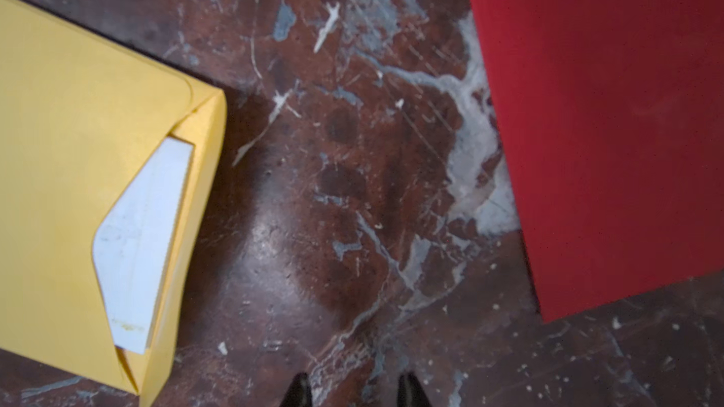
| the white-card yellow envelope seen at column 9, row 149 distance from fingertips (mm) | 118 |
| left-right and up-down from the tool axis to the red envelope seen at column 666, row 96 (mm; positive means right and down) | [85, -68] |
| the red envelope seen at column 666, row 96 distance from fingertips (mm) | 114 |
